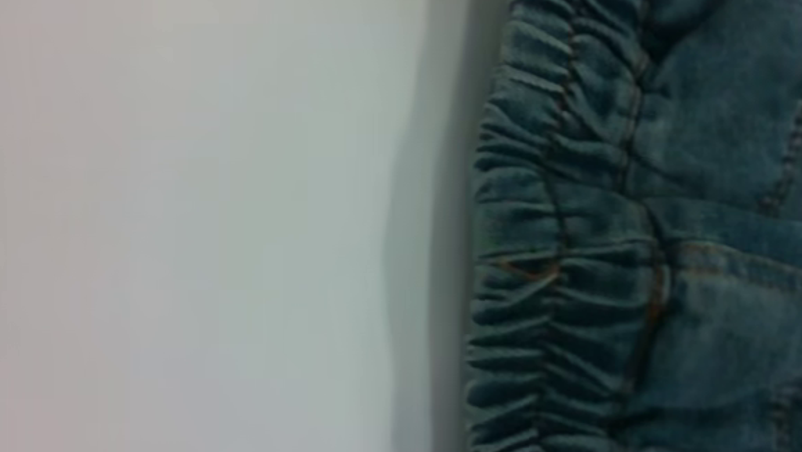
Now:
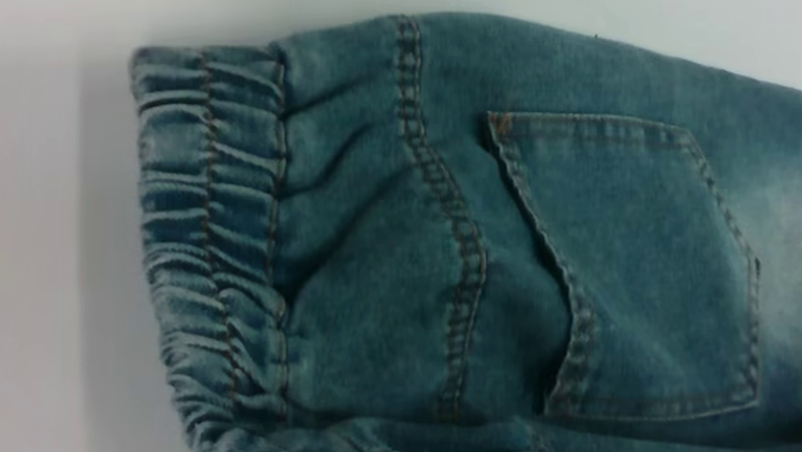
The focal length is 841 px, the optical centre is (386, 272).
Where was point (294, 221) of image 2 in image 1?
out of view
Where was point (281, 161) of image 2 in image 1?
out of view
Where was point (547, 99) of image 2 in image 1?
out of view
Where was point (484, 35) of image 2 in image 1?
out of view
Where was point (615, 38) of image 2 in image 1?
out of view
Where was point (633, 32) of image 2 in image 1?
out of view
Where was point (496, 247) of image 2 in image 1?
out of view
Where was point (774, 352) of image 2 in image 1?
out of view
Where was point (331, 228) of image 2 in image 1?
out of view
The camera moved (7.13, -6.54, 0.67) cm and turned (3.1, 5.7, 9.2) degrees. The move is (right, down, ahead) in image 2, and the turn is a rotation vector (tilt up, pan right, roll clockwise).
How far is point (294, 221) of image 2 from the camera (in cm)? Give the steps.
Same point in image 1: out of view, so can't triangulate
Depth by eye ≈ 25.4 cm
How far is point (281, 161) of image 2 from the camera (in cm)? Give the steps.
Same point in image 1: out of view, so can't triangulate
Depth by eye ≈ 25.6 cm
